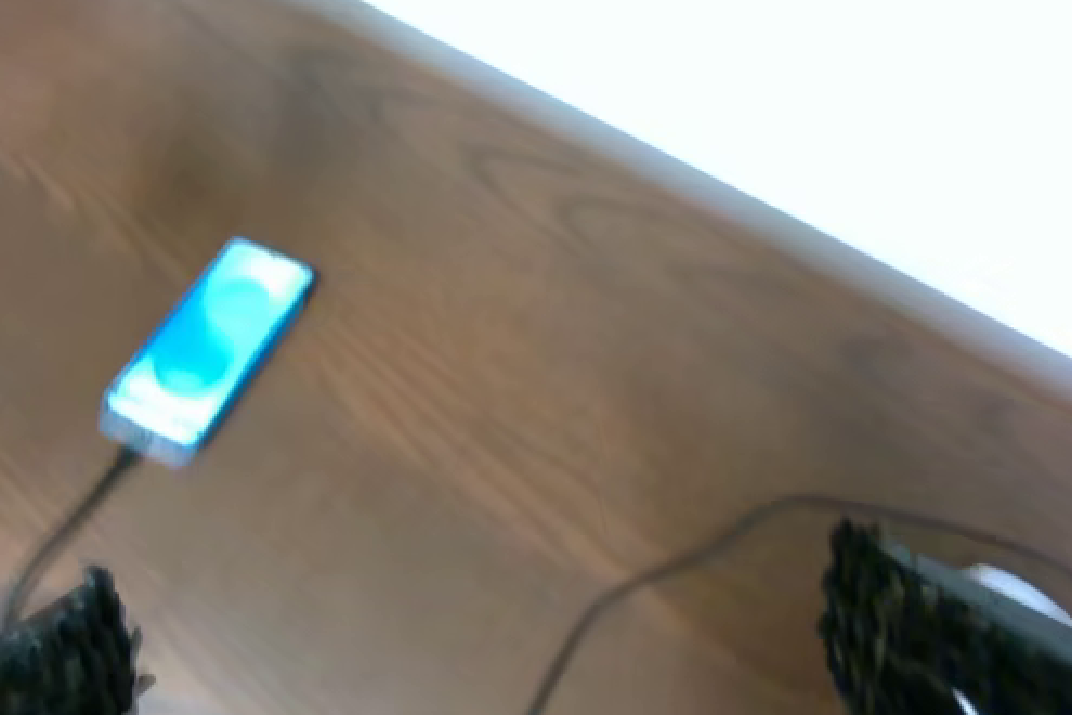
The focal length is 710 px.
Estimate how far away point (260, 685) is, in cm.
39.2
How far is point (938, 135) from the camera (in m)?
0.463
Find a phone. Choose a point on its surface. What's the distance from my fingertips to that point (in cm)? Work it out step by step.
Where the fingertips would meet: pixel (451, 625), depth: about 9.5 cm
Phone: pixel (178, 384), depth: about 47.3 cm
Forward = object depth - fingertip depth = 47.3 - 9.5 = 37.8 cm
Right of the fingertips: about -18.5 cm
Down from the fingertips: about -2.3 cm
Distance = sqrt(forward^2 + right^2 + down^2) = sqrt(37.8^2 + (-18.5)^2 + (-2.3)^2) = 42.1 cm
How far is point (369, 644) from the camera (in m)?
0.405
